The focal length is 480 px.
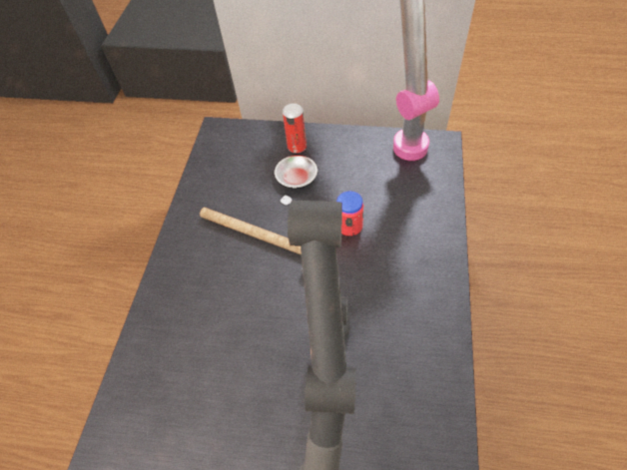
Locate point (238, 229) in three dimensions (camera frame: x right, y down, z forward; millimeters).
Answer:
(-183, -15, 1174)

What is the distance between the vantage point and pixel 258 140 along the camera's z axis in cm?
137.0

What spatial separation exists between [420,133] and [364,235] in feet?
1.044

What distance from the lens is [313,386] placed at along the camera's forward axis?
55.7cm

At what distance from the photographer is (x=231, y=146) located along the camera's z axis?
136.2cm

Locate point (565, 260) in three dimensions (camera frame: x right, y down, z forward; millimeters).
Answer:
(953, 98, 1761)

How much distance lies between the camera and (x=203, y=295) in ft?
3.588

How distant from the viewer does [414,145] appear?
1267 millimetres

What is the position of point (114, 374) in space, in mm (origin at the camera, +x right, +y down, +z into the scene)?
(-410, 288, 1002)

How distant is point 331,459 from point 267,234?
2.104 feet

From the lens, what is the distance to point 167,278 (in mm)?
1126

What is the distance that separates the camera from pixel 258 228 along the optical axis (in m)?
1.164

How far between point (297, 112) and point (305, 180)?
0.175 metres

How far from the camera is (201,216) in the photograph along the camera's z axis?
1.208 meters

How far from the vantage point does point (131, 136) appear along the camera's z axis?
229.2 cm

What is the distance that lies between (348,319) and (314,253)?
0.493 meters

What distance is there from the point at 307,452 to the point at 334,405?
0.095 meters
